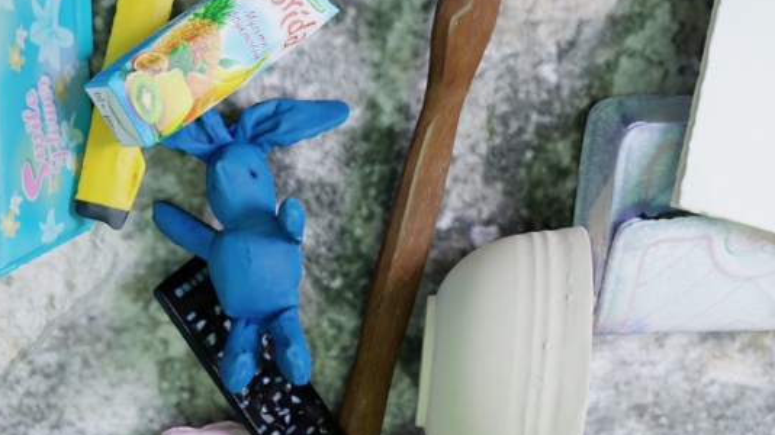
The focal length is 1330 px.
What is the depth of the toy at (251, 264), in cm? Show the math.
Edge pixels: (275, 98), (230, 392)
Physical size ≈ 14.7 cm
Apparent size = √((275 − 230)² + (392 − 98)²) = 297 px
Depth = focal length × physical size / apparent size = 1330 × 14.7 / 297 = 65.8 cm
